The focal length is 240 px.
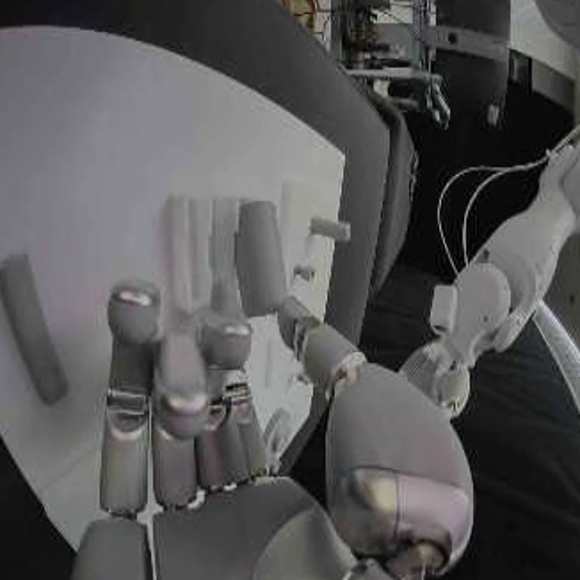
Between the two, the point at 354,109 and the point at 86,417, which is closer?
the point at 86,417

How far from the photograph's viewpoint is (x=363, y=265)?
0.593 meters

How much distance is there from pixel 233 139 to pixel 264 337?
144mm

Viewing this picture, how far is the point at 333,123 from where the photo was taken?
11.24 inches

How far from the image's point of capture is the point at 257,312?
0.522 ft

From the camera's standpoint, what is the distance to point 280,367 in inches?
10.97

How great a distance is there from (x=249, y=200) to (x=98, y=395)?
14.5 cm

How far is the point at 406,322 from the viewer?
1719 millimetres

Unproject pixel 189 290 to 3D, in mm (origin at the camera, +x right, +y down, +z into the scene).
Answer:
(-60, -1, 137)

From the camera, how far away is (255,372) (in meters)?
0.232

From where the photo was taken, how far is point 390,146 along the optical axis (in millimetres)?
854

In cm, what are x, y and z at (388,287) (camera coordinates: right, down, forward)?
(89.4, -3.8, 209.0)

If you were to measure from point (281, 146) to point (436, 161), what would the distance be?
2476 millimetres

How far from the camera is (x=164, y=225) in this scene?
0.122 metres

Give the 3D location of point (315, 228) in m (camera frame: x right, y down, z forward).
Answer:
(0.029, -0.054, 0.263)

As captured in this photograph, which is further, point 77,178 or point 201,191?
point 201,191

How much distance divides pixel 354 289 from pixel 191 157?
0.480 metres

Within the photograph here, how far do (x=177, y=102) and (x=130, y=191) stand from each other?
4.8cm

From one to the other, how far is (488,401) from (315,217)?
5.027 ft

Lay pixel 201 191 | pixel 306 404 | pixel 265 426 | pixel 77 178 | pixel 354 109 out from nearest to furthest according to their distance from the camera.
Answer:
pixel 77 178
pixel 201 191
pixel 265 426
pixel 354 109
pixel 306 404

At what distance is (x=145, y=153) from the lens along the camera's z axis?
0.103 metres

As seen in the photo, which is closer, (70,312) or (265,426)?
(70,312)

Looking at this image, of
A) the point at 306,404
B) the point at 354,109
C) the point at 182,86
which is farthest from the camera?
the point at 306,404
